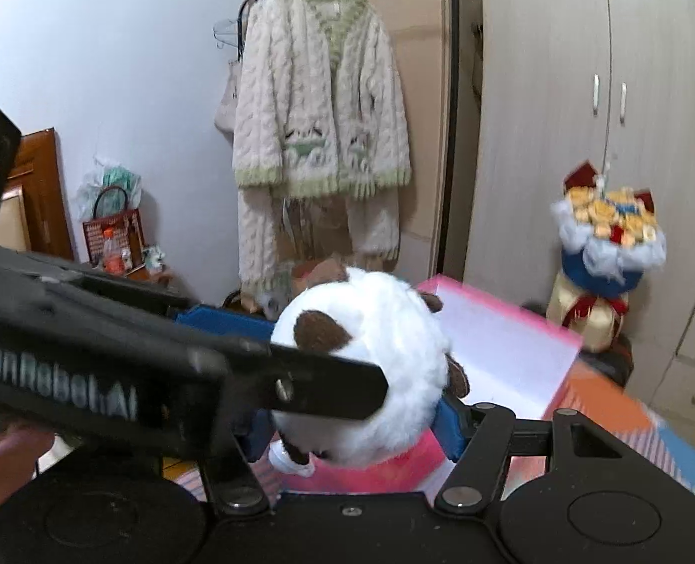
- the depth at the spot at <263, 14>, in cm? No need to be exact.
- 79 cm
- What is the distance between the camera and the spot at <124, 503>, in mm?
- 47 mm
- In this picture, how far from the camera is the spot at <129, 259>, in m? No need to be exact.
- 1.09 m
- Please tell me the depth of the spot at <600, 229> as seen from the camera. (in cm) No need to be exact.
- 58 cm
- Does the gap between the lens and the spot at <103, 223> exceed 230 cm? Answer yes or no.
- no
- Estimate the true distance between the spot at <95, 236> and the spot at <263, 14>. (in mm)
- 922 mm
